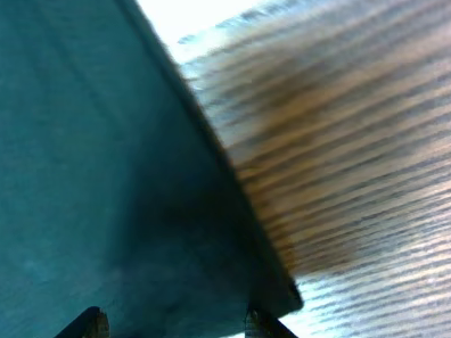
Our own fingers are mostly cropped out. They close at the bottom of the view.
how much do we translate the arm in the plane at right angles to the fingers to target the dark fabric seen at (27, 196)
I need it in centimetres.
left by 4.4 centimeters / up by 2.5 centimeters
